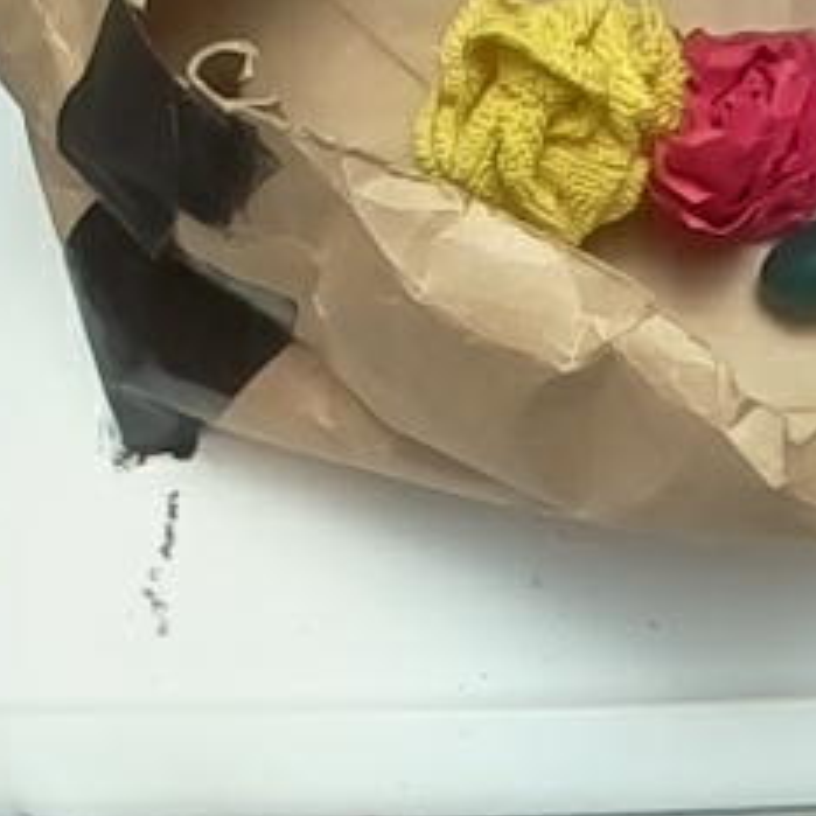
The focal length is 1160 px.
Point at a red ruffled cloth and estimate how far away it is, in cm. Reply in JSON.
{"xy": [754, 131], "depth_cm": 25.3}
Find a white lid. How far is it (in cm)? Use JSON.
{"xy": [677, 639], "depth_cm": 28.5}
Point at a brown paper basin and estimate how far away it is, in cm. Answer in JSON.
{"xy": [502, 376], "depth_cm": 18.6}
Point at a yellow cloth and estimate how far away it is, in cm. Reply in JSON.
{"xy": [544, 99], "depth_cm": 24.5}
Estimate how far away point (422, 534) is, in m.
0.29
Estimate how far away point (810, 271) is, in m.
0.27
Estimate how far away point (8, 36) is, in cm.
20.1
